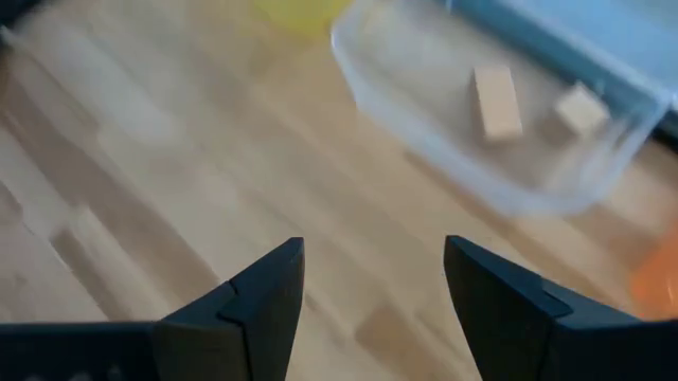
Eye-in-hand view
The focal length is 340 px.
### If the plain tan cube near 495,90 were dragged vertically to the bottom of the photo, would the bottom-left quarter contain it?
no

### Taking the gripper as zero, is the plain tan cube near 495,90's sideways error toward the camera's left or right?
right

